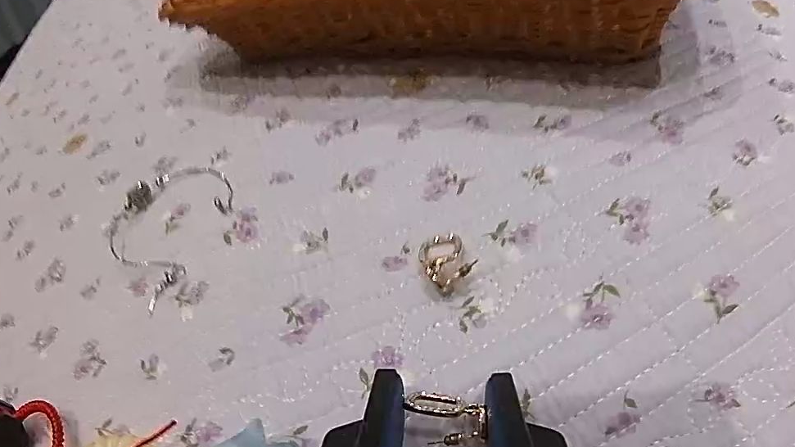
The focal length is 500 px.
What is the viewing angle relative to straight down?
Roughly 43°
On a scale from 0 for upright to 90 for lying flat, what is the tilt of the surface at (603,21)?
Roughly 28°
